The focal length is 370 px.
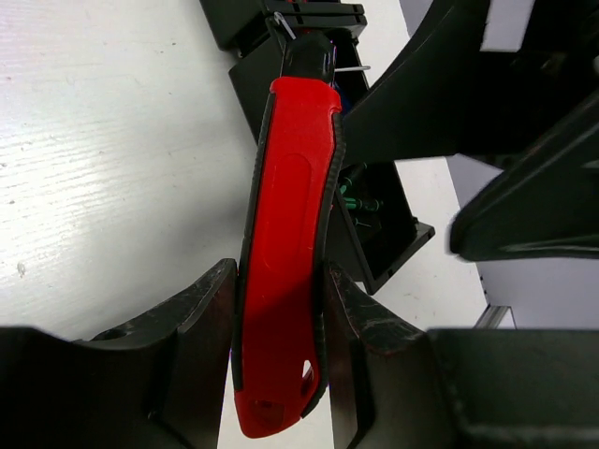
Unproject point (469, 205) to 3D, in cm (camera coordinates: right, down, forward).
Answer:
(4.4, -0.6, 9.2)

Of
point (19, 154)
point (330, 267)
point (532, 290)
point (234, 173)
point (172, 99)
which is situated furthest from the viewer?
point (532, 290)

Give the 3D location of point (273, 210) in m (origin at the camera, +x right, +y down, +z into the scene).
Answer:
(-0.007, -0.007, 0.137)

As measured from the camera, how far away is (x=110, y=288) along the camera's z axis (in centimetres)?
25.2

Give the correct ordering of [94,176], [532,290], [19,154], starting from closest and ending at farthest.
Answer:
[19,154]
[94,176]
[532,290]

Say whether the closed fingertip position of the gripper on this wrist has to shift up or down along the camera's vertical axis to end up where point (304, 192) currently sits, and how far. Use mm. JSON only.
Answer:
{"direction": "up", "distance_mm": 30}

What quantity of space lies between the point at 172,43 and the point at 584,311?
77.0cm

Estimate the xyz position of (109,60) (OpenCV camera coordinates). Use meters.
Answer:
(-0.136, -0.125, 0.270)

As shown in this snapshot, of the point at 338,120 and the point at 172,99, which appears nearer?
the point at 338,120

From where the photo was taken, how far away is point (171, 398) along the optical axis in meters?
0.072

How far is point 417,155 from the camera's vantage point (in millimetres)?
180

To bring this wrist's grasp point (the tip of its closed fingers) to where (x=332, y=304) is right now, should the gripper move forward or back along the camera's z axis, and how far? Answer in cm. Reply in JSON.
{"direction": "back", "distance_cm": 4.5}

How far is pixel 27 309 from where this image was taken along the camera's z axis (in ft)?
0.720

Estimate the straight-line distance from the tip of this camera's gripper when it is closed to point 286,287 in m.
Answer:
0.012

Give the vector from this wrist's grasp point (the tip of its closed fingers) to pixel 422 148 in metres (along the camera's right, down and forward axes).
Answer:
(0.069, -0.056, 0.029)

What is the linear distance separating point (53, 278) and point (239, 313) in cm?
15.8

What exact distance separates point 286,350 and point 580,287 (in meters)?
0.709

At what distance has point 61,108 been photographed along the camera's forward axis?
0.802 ft

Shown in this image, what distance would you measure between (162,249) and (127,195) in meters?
0.047

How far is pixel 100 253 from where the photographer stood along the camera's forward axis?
0.250m

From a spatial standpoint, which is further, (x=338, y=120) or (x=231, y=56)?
(x=231, y=56)

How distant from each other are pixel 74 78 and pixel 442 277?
0.530 m

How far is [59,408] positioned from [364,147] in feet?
0.499

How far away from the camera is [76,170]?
24.6 cm

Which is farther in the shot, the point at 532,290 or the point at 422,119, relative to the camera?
the point at 532,290

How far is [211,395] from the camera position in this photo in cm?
10.3

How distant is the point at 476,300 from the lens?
646 mm
